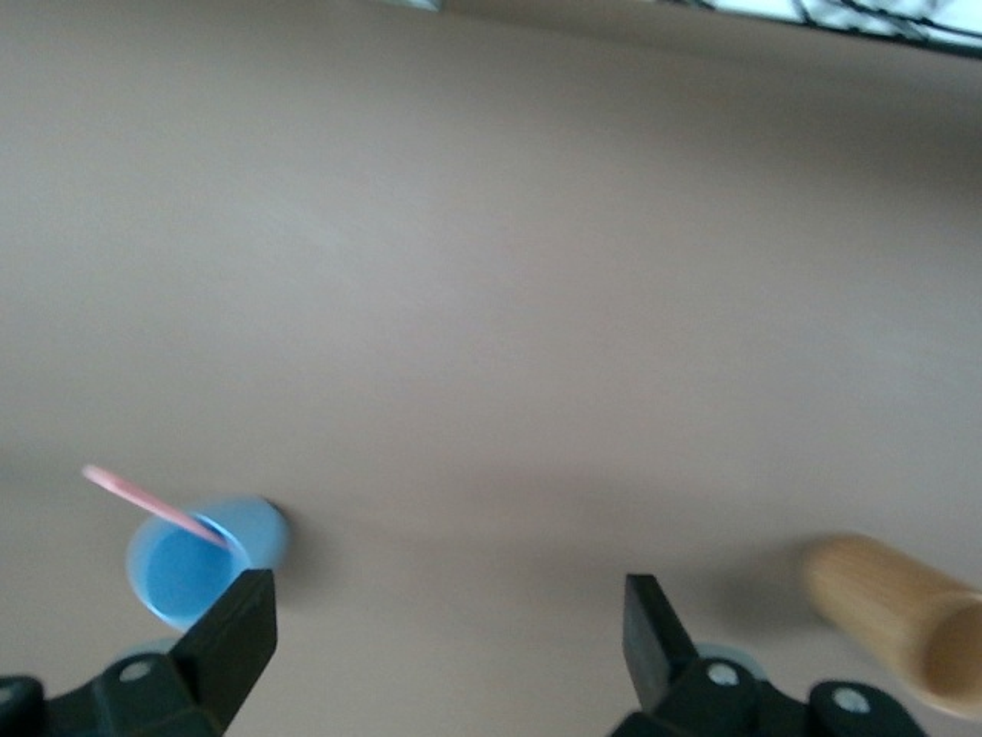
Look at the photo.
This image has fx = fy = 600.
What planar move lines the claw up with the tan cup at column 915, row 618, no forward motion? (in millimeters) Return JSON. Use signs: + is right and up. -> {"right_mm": 281, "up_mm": -122}
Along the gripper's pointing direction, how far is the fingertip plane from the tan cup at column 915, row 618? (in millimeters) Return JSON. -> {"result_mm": 197}
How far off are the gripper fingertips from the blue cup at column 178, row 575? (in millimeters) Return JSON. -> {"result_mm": 367}
